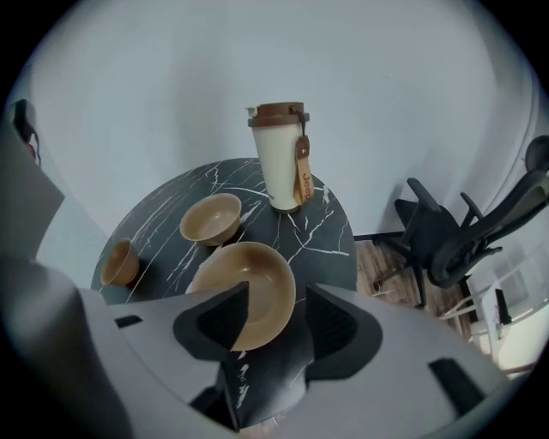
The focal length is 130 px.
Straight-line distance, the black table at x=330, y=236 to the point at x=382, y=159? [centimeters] It comes to 63.7 cm.
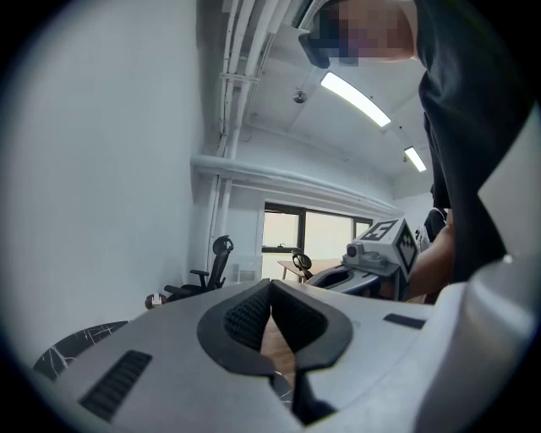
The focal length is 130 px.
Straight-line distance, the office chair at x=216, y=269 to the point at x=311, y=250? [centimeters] It comes to 224.6 cm.
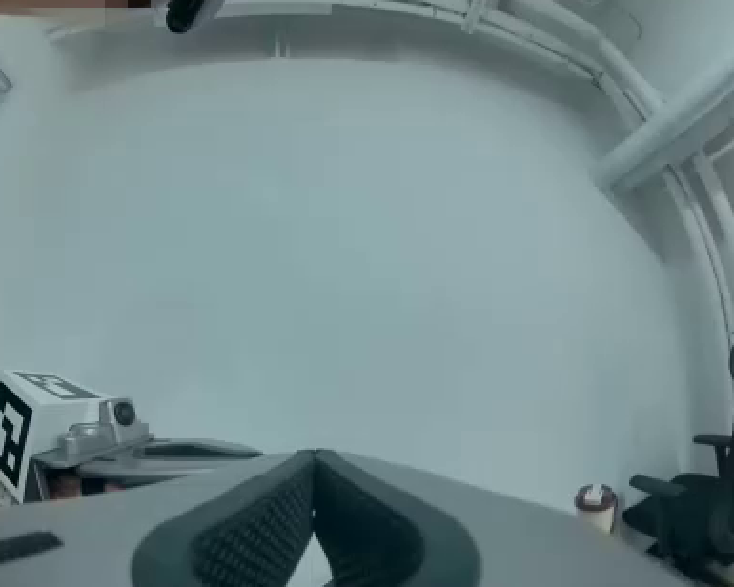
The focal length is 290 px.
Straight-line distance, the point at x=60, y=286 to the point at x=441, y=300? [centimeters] It comes to 126.0 cm.
